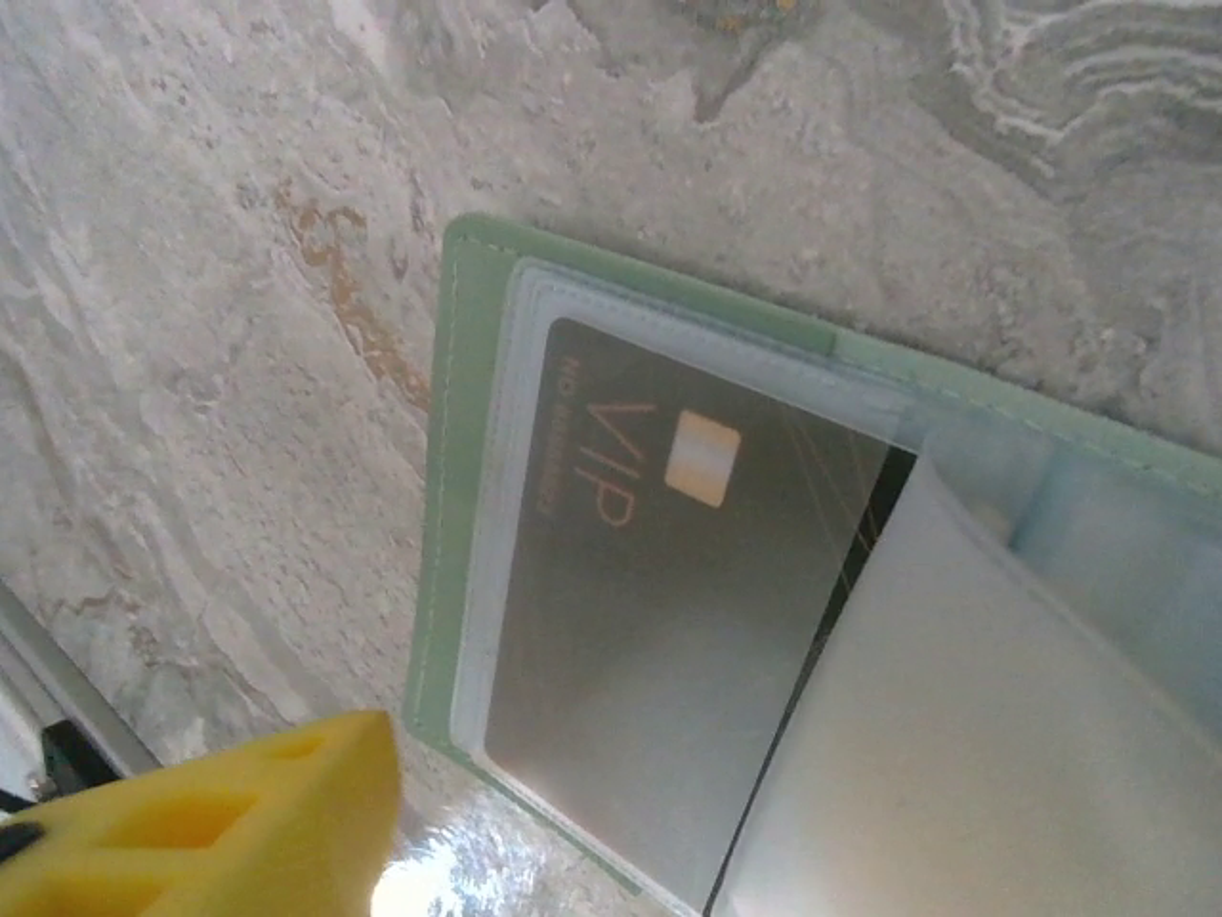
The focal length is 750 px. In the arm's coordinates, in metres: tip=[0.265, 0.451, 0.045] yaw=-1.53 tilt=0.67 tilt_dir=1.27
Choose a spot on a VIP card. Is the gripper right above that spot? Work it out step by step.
VIP card: at (650, 631)
Where the gripper would land: (712, 667)
Offset right in the picture ≈ -0.011 m
Offset up in the picture ≈ 0.003 m
Picture right, in the arm's axes = (cos(yaw), sin(yaw)) = (cos(-1.53), sin(-1.53)) = (0.041, -0.999)
Picture up, in the arm's axes = (-sin(yaw), cos(yaw)) = (0.999, 0.041)
Move = offset right · picture right + offset up · picture up = -0.011 · (0.041, -0.999) + 0.003 · (0.999, 0.041) = (0.003, 0.011) m
New position = tip + move = (0.265, 0.451) + (0.003, 0.011) = (0.268, 0.462) m
Distance to move = √(0.003² + 0.011²) = 0.011 m
Lined up (within 0.02 m)? 0.011 < 0.02, so yes
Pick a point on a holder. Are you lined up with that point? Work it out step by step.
Holder: at (443, 478)
Where the gripper would land: (712, 667)
Offset right in the picture ≈ -0.056 m
Offset up in the picture ≈ 0.022 m
Picture right, in the arm's axes = (cos(yaw), sin(yaw)) = (cos(-1.53), sin(-1.53)) = (0.041, -0.999)
Picture up, in the arm's axes = (-sin(yaw), cos(yaw)) = (0.999, 0.041)
Move = offset right · picture right + offset up · picture up = -0.056 · (0.041, -0.999) + 0.022 · (0.999, 0.041) = (0.020, 0.057) m
New position = tip + move = (0.265, 0.451) + (0.020, 0.057) = (0.285, 0.508) m
Distance to move = √(0.020² + 0.057²) = 0.060 m
Lined up (within 0.02 m)? 0.060 ≥ 0.02, so no
